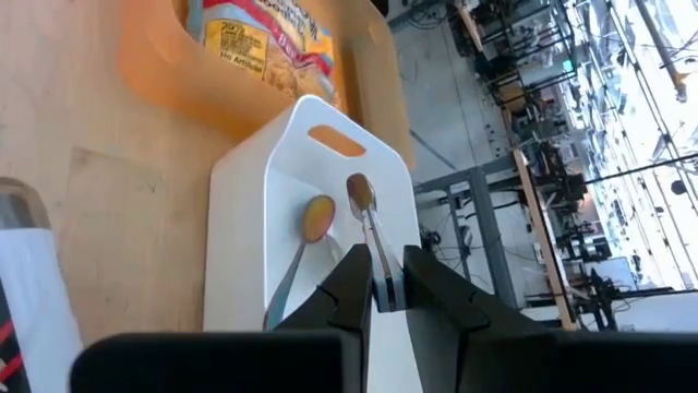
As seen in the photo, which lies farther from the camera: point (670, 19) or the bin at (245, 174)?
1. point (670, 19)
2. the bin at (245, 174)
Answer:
1. point (670, 19)
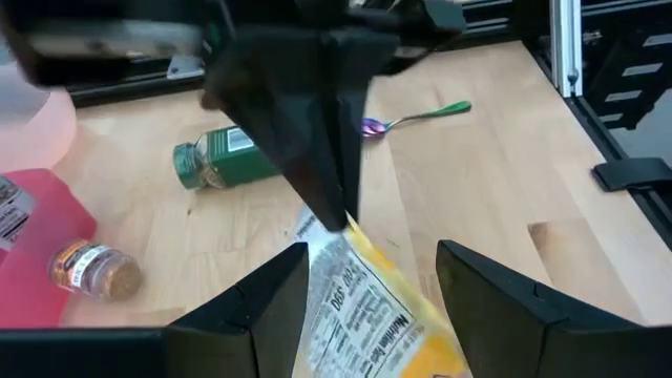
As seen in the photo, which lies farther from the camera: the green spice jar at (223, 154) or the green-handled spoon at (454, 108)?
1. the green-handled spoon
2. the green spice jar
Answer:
1. the green-handled spoon
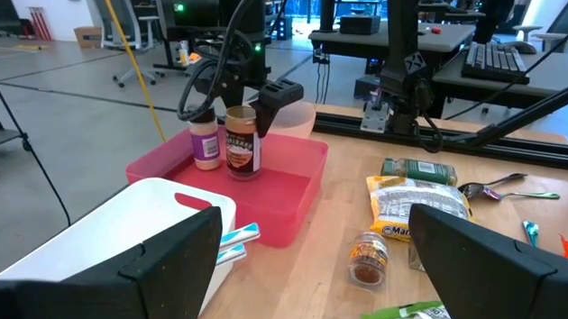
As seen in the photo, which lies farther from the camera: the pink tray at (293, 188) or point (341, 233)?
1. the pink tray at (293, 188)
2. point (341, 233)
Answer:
1. the pink tray at (293, 188)
